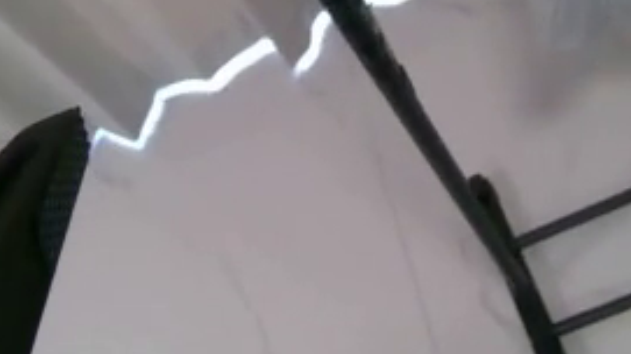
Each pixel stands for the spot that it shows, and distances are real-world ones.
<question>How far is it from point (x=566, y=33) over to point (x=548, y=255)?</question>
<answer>approx. 36.2 cm</answer>
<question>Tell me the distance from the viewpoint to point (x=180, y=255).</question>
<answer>approx. 134.6 cm</answer>
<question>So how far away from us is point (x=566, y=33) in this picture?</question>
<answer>approx. 82.4 cm</answer>
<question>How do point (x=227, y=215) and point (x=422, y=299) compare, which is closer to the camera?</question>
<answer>point (x=422, y=299)</answer>
